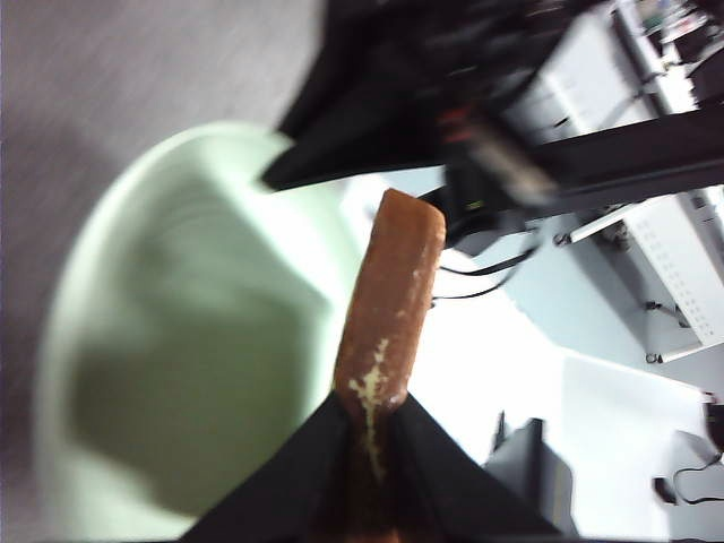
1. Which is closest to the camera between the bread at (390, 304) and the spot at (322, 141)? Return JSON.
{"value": "bread at (390, 304)"}
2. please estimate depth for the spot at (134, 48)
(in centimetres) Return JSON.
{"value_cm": 37.4}
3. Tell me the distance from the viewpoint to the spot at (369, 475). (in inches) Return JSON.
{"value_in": 3.9}
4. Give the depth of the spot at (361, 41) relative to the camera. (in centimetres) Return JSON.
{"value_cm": 20.4}
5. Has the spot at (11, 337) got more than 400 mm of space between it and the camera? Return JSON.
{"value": false}
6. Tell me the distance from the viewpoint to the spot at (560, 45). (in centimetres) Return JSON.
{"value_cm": 19.7}
